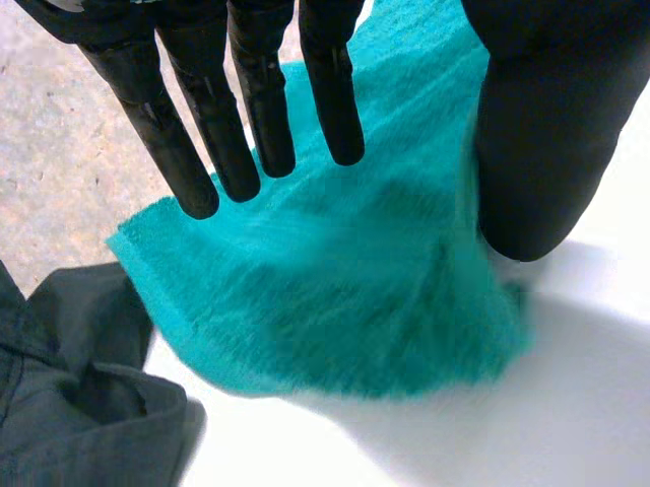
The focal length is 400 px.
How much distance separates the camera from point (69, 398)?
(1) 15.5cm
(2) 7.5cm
(1)
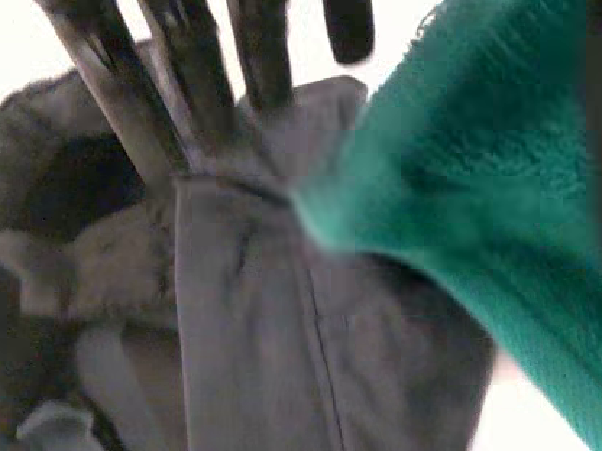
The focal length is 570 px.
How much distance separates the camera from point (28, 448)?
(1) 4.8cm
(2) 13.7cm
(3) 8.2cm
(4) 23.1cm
(4)
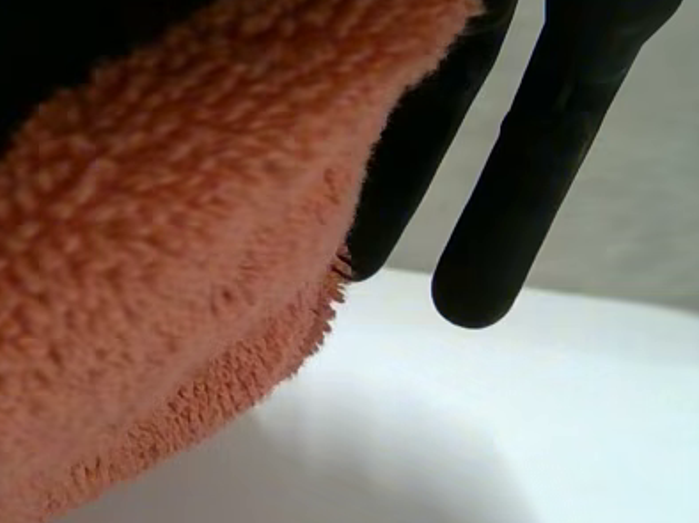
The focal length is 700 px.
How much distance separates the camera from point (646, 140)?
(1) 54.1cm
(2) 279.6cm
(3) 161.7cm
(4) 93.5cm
(1)
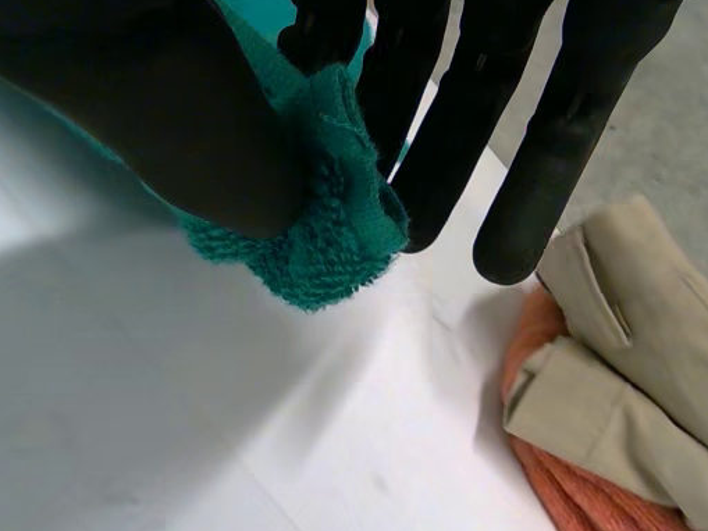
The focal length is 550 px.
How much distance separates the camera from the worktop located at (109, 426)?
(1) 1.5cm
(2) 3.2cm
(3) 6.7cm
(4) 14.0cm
(4)
